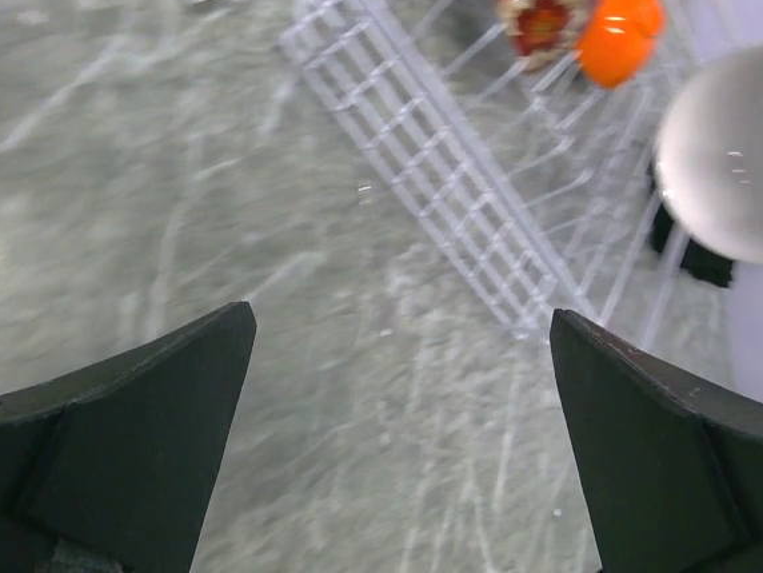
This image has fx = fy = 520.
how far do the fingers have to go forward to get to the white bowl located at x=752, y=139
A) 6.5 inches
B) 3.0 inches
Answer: A
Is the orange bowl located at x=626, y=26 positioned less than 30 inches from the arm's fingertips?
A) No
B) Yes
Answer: B
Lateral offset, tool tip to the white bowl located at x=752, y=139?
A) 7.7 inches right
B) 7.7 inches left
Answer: A
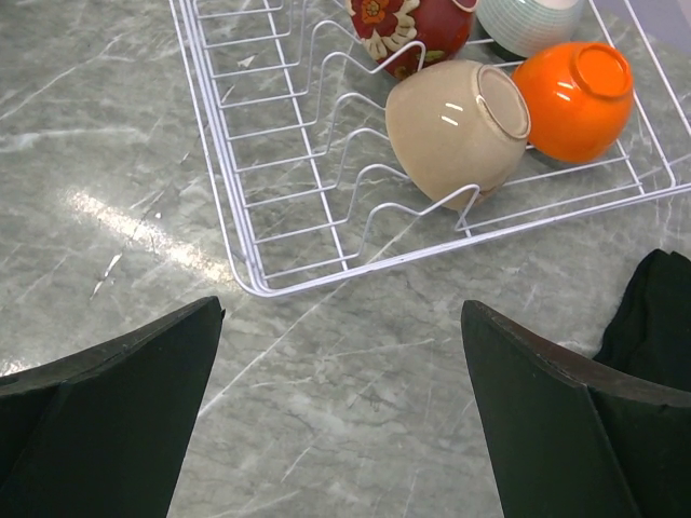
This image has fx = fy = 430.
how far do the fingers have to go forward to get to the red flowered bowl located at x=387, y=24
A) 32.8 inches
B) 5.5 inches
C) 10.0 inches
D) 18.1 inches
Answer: C
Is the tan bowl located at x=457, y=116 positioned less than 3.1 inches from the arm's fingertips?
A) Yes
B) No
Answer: B
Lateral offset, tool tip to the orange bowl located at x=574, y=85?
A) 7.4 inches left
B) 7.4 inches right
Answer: B
